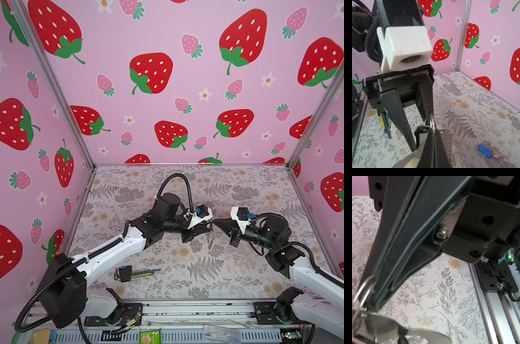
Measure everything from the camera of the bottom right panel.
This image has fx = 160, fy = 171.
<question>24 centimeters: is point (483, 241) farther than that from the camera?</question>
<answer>nope</answer>
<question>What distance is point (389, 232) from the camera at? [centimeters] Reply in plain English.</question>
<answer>Point (389, 232) sits 7.0 centimeters from the camera.</answer>
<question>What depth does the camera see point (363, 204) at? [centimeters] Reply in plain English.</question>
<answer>Measured from the camera, point (363, 204) is 50.3 centimeters away.</answer>
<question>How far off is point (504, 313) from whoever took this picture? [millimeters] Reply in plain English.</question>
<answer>In this image, the depth of point (504, 313) is roughly 395 millimeters.</answer>
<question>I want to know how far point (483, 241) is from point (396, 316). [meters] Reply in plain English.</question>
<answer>Measured point to point, point (483, 241) and point (396, 316) are 0.248 meters apart.</answer>
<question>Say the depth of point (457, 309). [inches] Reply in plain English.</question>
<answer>Point (457, 309) appears at a camera distance of 14.2 inches.</answer>
